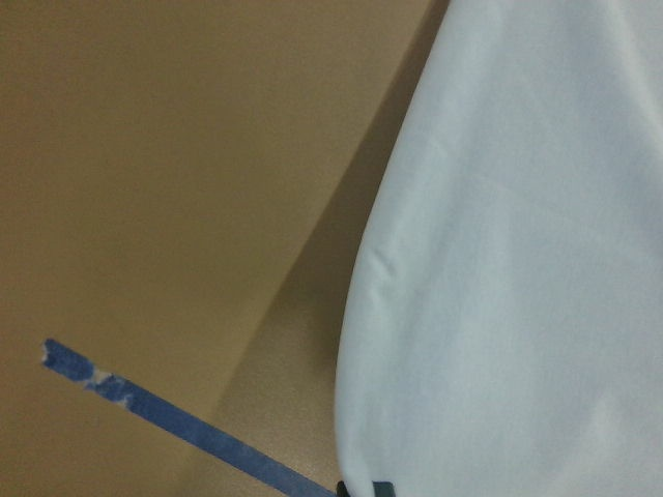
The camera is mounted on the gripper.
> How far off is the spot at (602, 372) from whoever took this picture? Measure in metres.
0.204
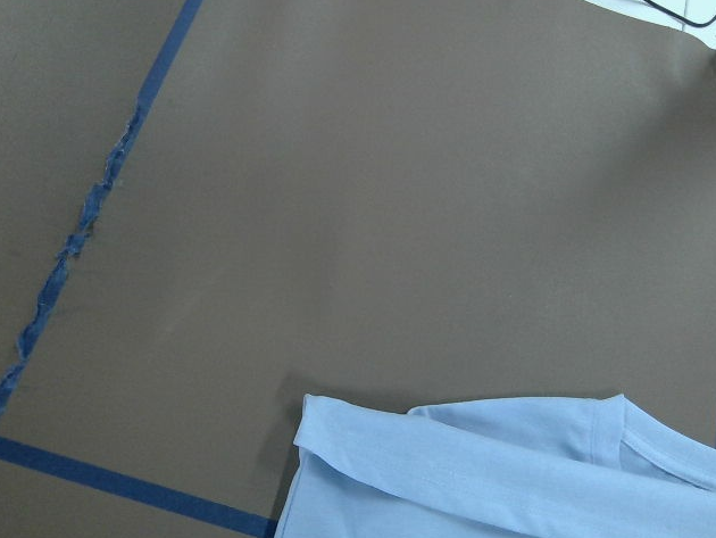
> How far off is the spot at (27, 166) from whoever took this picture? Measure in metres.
0.297
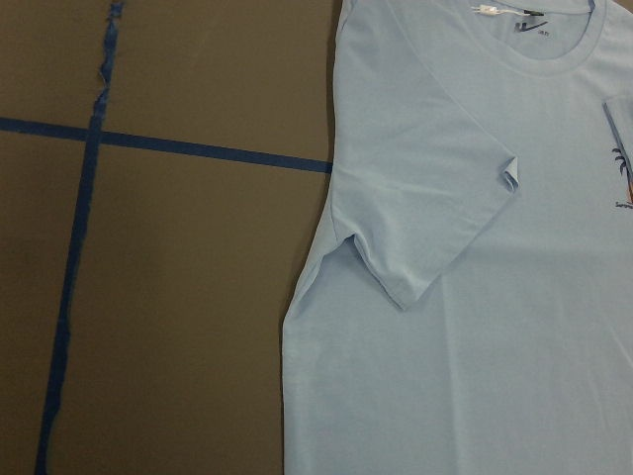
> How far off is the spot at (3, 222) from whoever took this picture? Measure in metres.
0.317
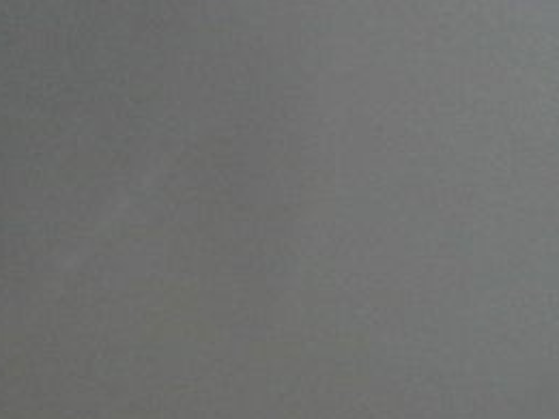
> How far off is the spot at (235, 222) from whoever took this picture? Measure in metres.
0.302
